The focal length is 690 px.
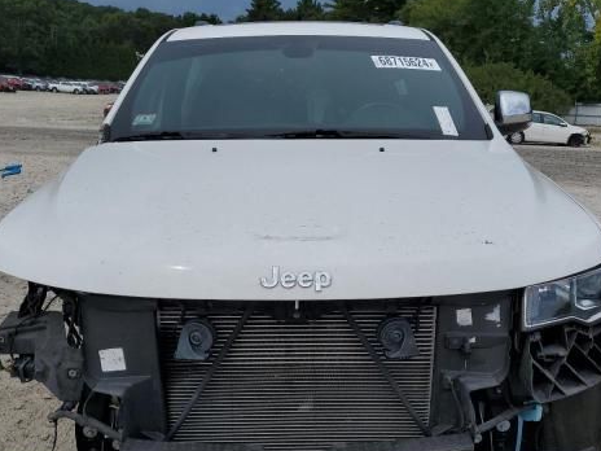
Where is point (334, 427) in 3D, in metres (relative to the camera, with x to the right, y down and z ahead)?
(0.10, 0.61, 2.06)

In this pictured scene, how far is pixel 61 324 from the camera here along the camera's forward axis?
2168 millimetres

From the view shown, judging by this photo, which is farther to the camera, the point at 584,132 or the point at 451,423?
the point at 584,132

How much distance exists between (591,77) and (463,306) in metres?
50.3

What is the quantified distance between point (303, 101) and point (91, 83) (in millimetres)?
79789

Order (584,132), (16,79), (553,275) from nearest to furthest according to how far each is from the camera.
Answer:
(553,275)
(584,132)
(16,79)

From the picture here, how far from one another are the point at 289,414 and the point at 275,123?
1453 mm

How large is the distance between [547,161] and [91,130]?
13.7m

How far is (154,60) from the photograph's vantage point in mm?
3643

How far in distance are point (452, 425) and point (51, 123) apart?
24765 millimetres

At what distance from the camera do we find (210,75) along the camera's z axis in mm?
3432

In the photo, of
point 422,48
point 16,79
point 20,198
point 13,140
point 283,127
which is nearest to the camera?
point 283,127

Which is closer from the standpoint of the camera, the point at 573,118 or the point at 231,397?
the point at 231,397

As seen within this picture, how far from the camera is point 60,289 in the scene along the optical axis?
6.76 ft

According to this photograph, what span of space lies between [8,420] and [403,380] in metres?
2.25

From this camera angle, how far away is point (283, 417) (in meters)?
2.05

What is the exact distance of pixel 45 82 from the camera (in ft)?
249

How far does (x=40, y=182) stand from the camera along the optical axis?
412 inches

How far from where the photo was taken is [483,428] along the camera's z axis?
1968 millimetres

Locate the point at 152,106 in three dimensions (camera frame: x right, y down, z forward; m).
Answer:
(-0.71, -0.57, 3.32)

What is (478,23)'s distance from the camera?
48756 millimetres

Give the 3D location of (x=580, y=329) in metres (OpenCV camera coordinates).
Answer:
(0.85, 0.32, 2.07)
